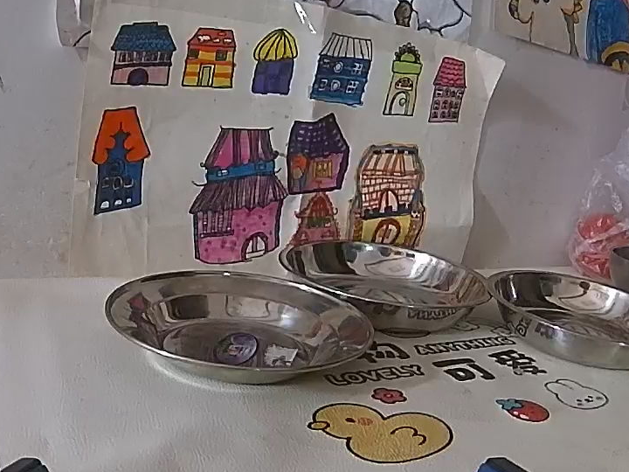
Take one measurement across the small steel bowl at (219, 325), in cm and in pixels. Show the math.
Physical span ≈ 15.4 cm
Edges: (106, 315), (373, 340)
Span in pixels = sqrt((373 - 106)^2 + (340 - 315)^2) = 268 px
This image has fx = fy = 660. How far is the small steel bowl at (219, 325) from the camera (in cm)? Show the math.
Distance = focal length * physical span / span in pixels = 660 * 15.4 / 268 = 37.9 cm
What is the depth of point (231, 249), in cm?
53.6
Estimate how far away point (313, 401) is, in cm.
34.2
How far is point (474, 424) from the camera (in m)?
0.331
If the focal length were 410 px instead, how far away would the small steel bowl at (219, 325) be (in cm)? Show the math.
Distance = focal length * physical span / span in pixels = 410 * 15.4 / 268 = 23.6 cm
